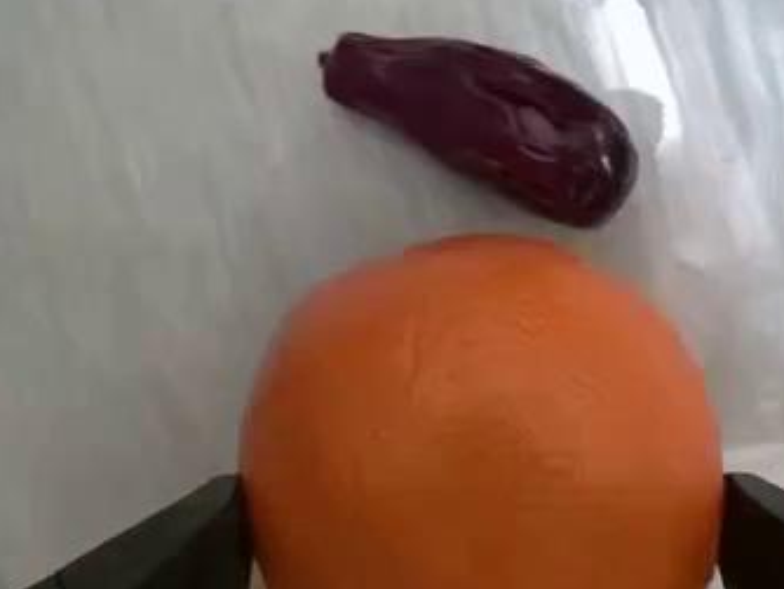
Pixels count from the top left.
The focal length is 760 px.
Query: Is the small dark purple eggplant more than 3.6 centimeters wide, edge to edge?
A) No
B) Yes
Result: A)
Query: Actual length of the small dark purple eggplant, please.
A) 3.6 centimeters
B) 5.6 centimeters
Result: B)
